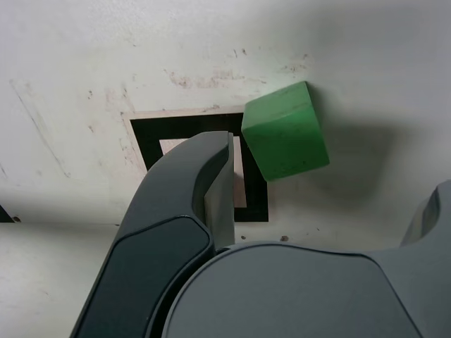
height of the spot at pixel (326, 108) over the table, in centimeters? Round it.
0 centimetres
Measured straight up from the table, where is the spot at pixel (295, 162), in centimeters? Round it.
4 centimetres
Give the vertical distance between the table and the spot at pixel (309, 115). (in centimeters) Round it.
4 centimetres
